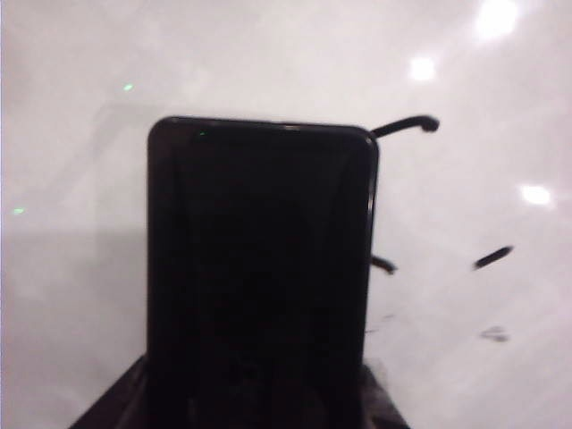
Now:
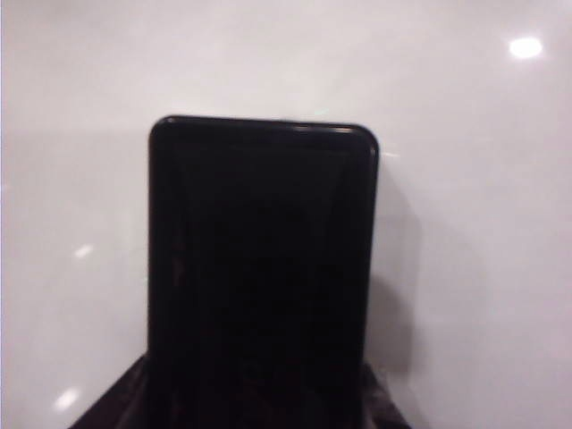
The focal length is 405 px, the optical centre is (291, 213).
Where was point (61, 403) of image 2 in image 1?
out of view
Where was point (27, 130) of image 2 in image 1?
out of view
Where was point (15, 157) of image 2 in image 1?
out of view
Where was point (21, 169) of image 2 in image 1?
out of view
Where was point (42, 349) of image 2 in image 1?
out of view
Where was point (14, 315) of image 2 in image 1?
out of view
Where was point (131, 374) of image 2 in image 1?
on the gripper
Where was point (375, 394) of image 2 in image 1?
on the gripper
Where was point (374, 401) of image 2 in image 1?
on the gripper
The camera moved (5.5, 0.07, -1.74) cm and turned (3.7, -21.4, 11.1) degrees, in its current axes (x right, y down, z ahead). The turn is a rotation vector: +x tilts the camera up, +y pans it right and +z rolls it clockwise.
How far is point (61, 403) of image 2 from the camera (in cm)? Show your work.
Match in image 1: out of view, so can't triangulate
Depth ≈ 17.4 cm
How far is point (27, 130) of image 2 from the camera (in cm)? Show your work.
Match in image 1: out of view, so can't triangulate
Depth ≈ 16.3 cm
